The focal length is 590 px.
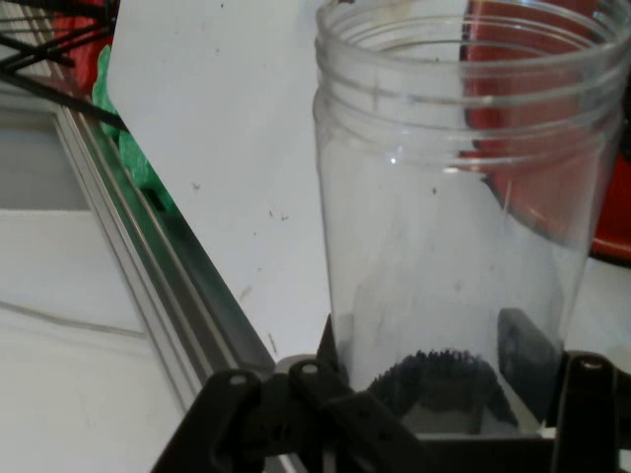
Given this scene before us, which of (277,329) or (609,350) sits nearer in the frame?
(609,350)

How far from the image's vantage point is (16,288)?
0.699 meters

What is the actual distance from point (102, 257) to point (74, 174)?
21.6 centimetres

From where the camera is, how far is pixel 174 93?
0.590 m

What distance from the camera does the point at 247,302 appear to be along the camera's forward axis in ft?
1.566

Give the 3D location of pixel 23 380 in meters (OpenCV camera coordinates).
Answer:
(-0.290, 0.144, 0.599)

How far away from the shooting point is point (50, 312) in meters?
0.684

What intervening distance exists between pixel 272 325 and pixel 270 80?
0.608 ft

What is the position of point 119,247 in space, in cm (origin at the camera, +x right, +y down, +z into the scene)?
(-24.7, 1.4, 75.7)

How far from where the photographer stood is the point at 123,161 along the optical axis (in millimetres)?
854

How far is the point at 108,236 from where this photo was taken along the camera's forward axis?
2.582ft

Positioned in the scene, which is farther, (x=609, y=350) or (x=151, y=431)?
(x=151, y=431)

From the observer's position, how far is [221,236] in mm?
513

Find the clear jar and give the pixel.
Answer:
(455, 216)

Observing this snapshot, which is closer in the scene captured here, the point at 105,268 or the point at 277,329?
the point at 277,329

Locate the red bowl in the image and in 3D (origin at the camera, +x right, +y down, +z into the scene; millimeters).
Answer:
(615, 217), at (102, -7, 204)

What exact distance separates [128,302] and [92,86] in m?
0.438

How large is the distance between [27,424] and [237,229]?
28.3 centimetres

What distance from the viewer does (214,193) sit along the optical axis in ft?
1.714
